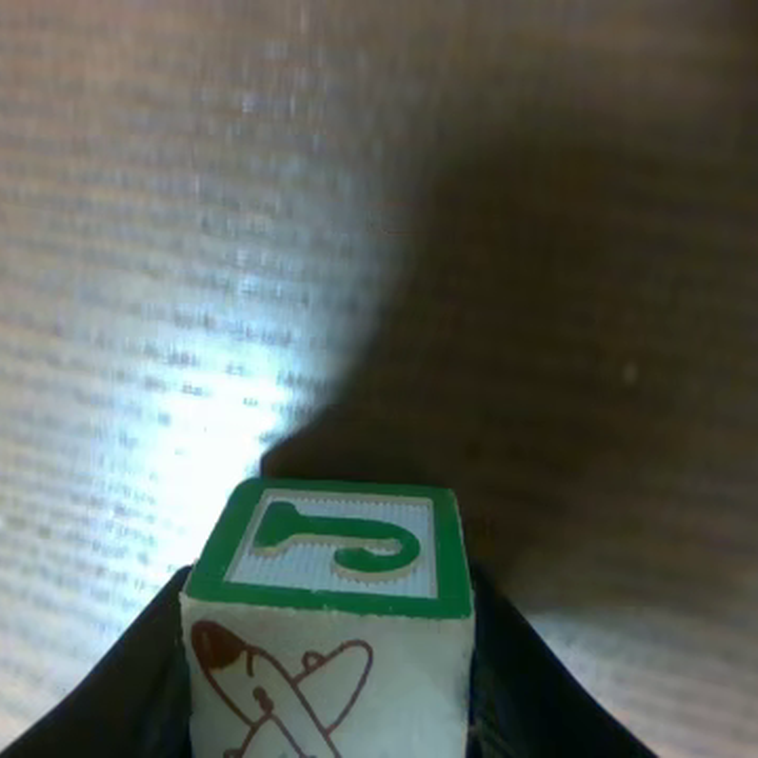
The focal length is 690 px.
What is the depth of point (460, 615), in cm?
6.9
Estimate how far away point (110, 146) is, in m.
0.088
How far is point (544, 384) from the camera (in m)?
0.085
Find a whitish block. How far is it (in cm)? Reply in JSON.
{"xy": [329, 628], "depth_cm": 7.0}
